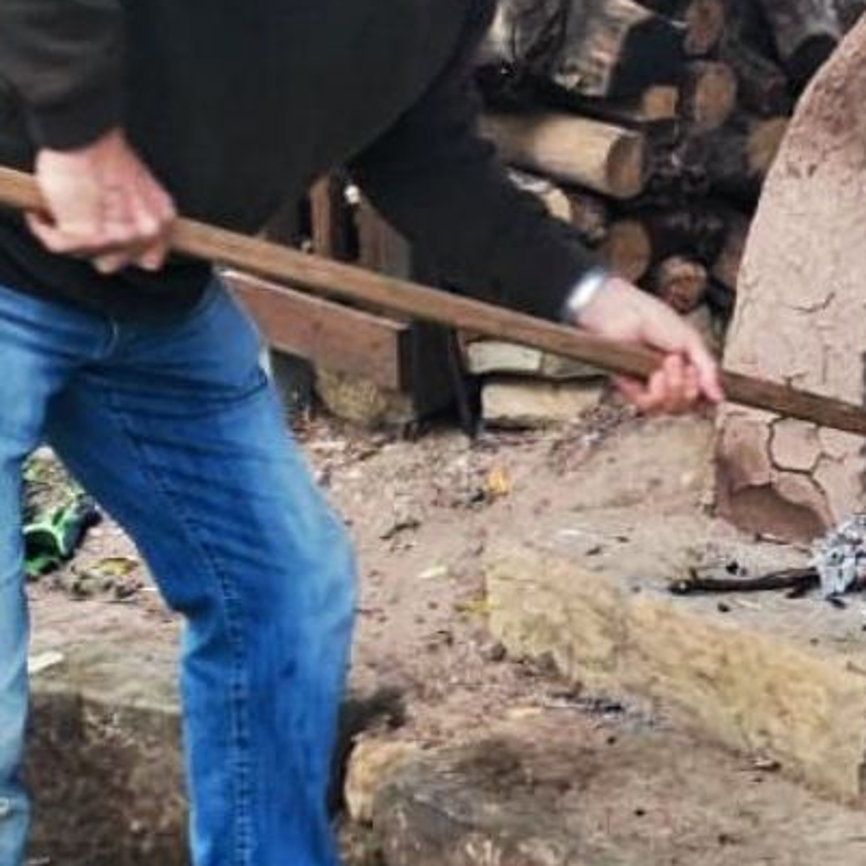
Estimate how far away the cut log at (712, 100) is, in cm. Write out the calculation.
Edges: (708, 59), (708, 132)
True size: about 17.4 cm
Size in the image = 132 - 59 = 73 px
Focal length: about 2230 px
Depth = focal length * true size / size in the image = 2230 * 17.4 / 73 = 531.5 cm
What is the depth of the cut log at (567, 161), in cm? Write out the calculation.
Edges: (485, 129), (649, 172)
True size: about 38.8 cm
Size in the image = sqrt((649 - 485)^2 + (172 - 129)^2) = 170 px
Depth = focal length * true size / size in the image = 2230 * 38.8 / 170 = 509.0 cm
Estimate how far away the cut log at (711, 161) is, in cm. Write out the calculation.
Edges: (658, 154), (777, 154)
True size: about 28.1 cm
Size in the image = 777 - 658 = 119 px
Depth = focal length * true size / size in the image = 2230 * 28.1 / 119 = 526.6 cm
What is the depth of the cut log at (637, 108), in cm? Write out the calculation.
Edges: (593, 105), (679, 87)
True size: about 20.2 cm
Size in the image = sqrt((679 - 593)^2 + (105 - 87)^2) = 88 px
Depth = focal length * true size / size in the image = 2230 * 20.2 / 88 = 511.9 cm
